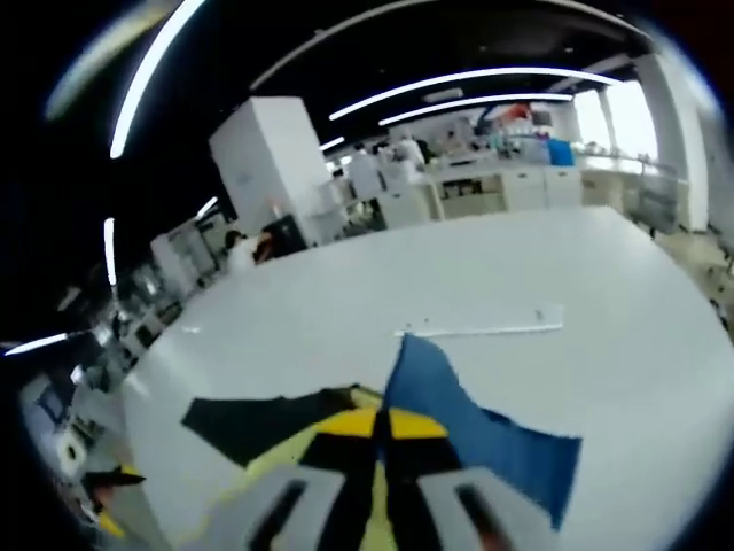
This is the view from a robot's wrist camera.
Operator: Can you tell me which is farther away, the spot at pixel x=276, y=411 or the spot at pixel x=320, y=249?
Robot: the spot at pixel x=320, y=249
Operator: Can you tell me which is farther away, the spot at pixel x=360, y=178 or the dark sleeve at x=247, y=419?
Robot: the spot at pixel x=360, y=178
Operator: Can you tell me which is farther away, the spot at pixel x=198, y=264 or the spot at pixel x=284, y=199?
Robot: the spot at pixel x=198, y=264
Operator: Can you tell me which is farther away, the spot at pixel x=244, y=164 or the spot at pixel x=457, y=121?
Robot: the spot at pixel x=457, y=121
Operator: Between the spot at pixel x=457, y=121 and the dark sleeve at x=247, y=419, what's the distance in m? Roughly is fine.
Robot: 6.4 meters
